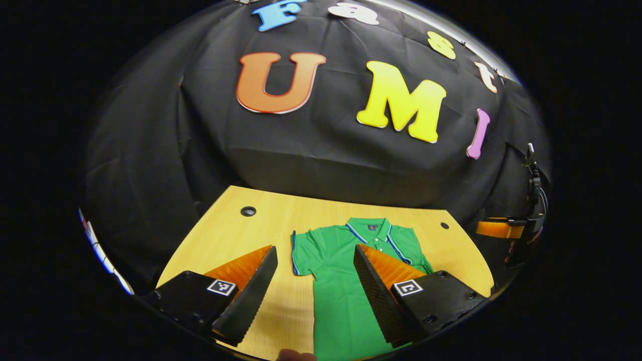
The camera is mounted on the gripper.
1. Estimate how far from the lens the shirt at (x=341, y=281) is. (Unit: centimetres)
Estimated at 29.6 centimetres.
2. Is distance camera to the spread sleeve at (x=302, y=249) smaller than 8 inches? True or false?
False.
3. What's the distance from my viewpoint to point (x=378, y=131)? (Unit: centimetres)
Around 49.2 centimetres.
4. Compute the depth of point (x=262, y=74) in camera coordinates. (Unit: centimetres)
About 40.7 centimetres.
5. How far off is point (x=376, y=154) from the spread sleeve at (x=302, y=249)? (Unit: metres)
Somewhere around 0.419 metres.
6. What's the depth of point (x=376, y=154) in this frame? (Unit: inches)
Somewhere near 20.7 inches.
